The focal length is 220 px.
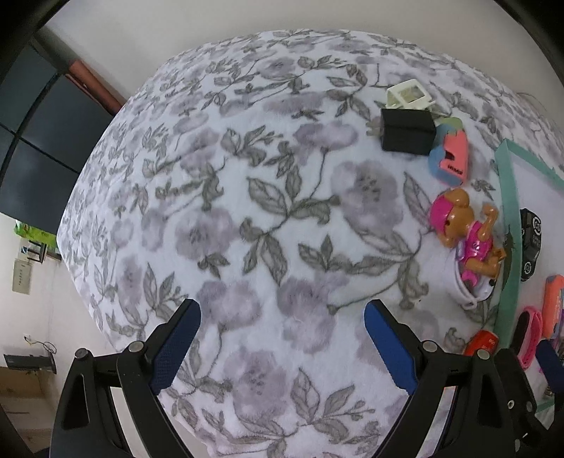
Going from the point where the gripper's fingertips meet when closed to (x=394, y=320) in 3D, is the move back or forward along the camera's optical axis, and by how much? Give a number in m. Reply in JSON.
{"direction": "back", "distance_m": 0.041}

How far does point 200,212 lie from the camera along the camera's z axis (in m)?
0.222

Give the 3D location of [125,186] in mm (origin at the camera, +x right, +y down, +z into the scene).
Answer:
(-259, -94, 285)

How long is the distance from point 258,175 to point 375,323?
17.4 centimetres

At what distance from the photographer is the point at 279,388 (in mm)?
156

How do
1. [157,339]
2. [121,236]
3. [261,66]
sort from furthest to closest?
[261,66]
[121,236]
[157,339]

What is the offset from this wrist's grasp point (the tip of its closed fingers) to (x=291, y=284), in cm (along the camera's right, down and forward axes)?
(0.9, 0.0, 4.7)

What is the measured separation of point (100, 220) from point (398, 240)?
0.441m

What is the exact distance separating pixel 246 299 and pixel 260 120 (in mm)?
206

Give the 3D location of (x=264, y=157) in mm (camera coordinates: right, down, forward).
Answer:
(-18, -90, 218)

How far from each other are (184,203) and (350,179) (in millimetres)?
182

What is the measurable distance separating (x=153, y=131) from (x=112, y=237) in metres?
0.202

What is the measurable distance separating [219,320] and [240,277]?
0.151 feet

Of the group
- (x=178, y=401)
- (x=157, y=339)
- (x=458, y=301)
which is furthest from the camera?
(x=178, y=401)

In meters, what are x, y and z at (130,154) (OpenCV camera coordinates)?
(-0.283, -0.165, 0.311)

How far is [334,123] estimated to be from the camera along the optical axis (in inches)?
8.18

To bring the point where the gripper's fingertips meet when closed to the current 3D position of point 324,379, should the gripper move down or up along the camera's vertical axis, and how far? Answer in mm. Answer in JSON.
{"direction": "down", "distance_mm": 78}

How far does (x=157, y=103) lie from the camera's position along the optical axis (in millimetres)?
344

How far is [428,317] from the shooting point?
0.461ft

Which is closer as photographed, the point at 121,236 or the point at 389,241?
the point at 389,241

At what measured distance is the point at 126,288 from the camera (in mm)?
229

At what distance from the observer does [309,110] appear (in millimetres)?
221

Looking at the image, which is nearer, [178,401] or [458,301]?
[458,301]

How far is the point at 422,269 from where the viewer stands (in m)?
0.151

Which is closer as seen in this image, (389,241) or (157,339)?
(157,339)

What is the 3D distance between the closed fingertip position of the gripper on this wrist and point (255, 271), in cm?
6.3

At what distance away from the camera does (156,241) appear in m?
0.230
